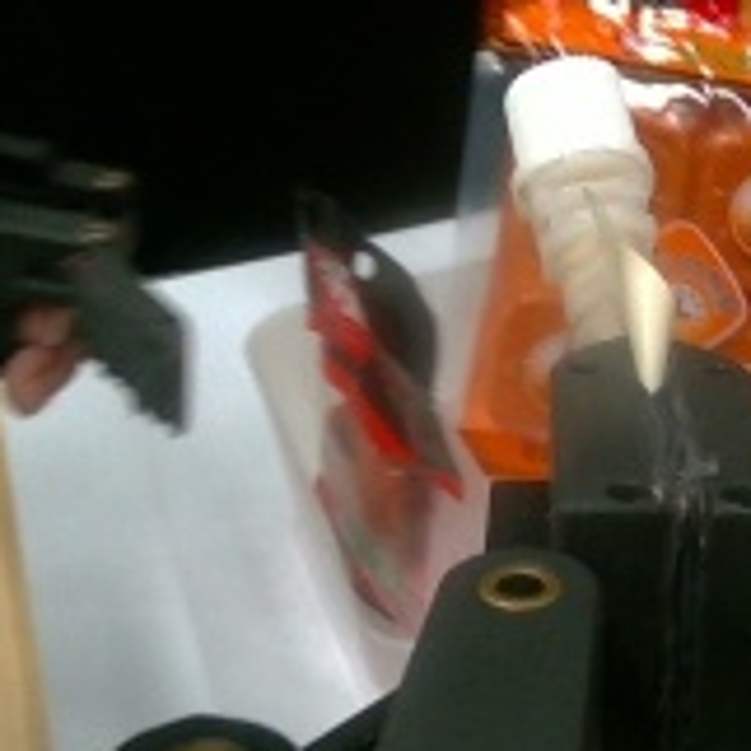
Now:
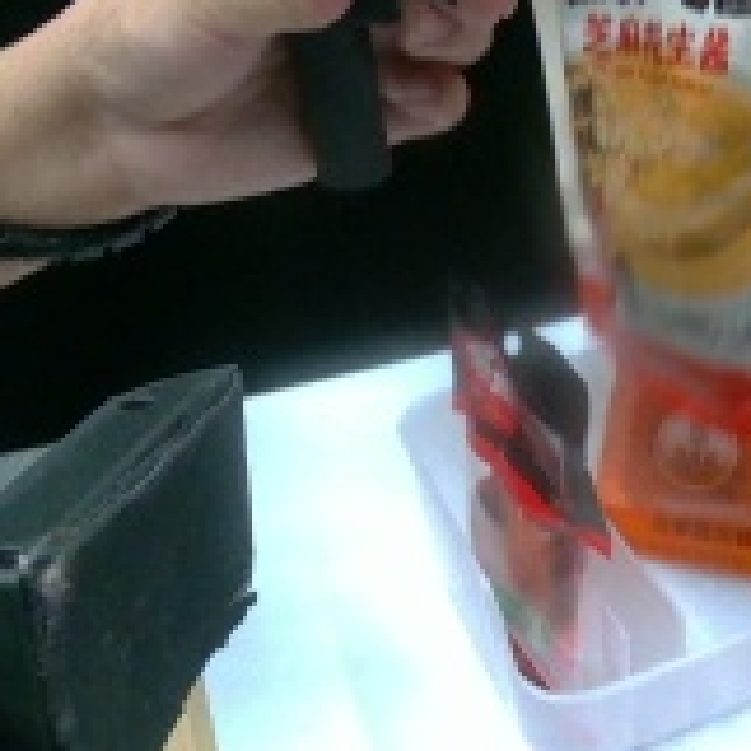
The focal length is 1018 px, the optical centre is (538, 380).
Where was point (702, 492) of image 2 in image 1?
hidden
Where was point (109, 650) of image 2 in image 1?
on the gripper
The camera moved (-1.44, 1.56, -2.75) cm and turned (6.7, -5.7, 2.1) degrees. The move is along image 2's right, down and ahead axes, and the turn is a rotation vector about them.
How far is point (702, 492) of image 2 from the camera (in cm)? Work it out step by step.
Match in image 1: hidden, so can't triangulate
Depth ≈ 44.6 cm
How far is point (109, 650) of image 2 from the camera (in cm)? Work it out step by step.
Match in image 1: it moves with the camera, so can't triangulate
Depth ≈ 7.1 cm
